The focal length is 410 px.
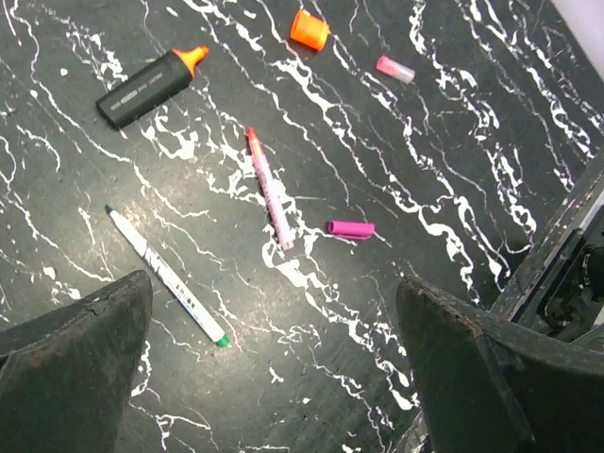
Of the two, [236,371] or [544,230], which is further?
[544,230]

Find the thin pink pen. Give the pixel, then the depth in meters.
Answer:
(269, 187), 0.336 meters

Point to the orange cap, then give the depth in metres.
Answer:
[308,28], 0.370 metres

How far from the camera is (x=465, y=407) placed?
3.78 inches

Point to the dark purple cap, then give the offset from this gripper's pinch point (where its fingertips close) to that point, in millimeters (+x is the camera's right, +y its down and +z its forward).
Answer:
(351,229), offset (54, -16, 215)

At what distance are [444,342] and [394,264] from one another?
28.8 cm

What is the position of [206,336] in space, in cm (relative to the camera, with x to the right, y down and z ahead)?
(-7.3, 8.4, 30.7)

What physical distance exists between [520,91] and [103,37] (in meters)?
0.46

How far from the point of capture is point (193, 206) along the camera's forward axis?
317mm

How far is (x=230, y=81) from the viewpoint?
13.59 inches

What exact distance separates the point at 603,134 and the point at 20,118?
0.67 metres

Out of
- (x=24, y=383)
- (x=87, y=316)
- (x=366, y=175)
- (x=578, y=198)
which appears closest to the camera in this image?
(x=24, y=383)

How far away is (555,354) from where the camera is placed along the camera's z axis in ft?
0.25

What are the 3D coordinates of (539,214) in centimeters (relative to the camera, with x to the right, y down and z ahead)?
(27.6, -1.4, 48.8)

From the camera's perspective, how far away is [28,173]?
271 mm

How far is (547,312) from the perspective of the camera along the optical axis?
18.07 inches

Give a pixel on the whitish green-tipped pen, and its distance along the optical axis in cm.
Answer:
(167, 274), 29.5 cm

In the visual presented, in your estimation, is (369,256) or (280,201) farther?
(369,256)

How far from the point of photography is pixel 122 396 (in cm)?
11.7

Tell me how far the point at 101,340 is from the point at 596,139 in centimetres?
65.2

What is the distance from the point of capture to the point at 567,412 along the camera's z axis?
6.3 centimetres
